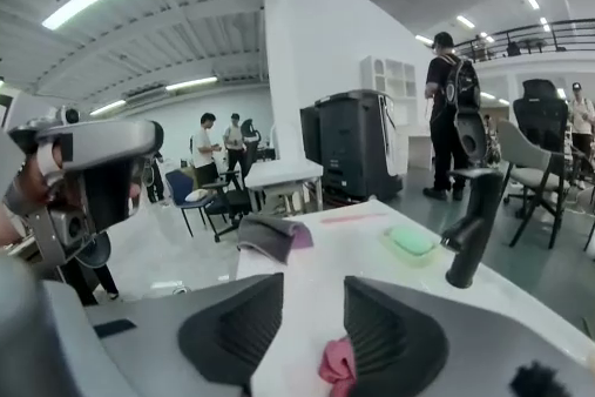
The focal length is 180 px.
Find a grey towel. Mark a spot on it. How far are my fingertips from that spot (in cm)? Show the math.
Where the fingertips would meet: pixel (306, 272), depth ~ 10.7 cm
Grey towel: pixel (270, 235), depth ~ 36.6 cm
Forward = object depth - fingertip depth = 36.6 - 10.7 = 25.9 cm
Right of the fingertips ~ -9.4 cm
Down from the fingertips ~ 4.7 cm
Total distance = sqrt(forward**2 + right**2 + down**2) = sqrt(25.9**2 + (-9.4)**2 + 4.7**2) = 28.0 cm
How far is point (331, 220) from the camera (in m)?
0.459
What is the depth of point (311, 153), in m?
1.976
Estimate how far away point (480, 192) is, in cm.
17.1
